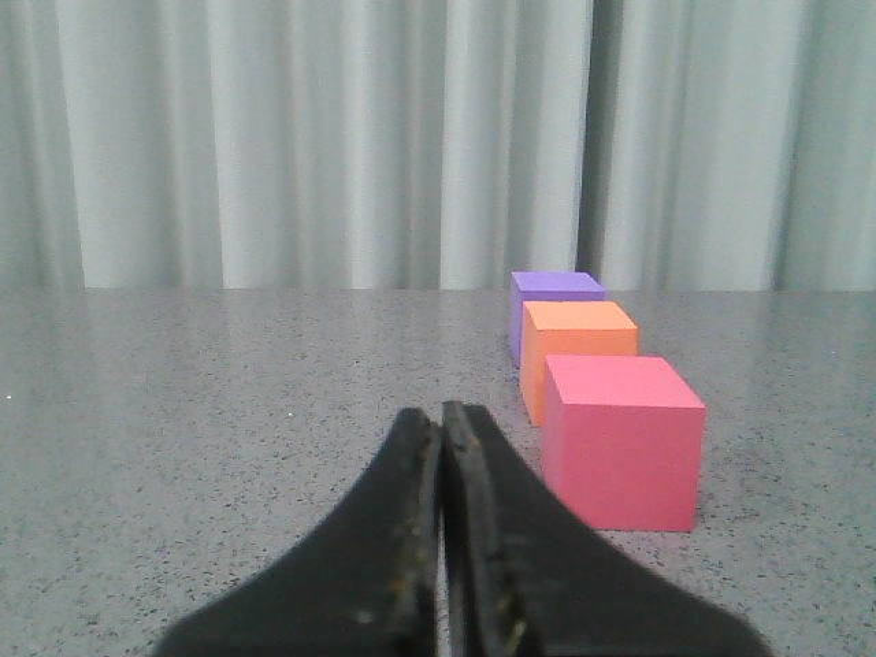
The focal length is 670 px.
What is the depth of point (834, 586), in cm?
26.6
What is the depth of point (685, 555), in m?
0.284
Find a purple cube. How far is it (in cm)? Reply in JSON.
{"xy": [530, 286], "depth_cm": 49.0}
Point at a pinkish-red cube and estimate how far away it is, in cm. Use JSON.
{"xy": [624, 420], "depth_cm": 28.6}
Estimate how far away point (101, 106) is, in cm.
67.2
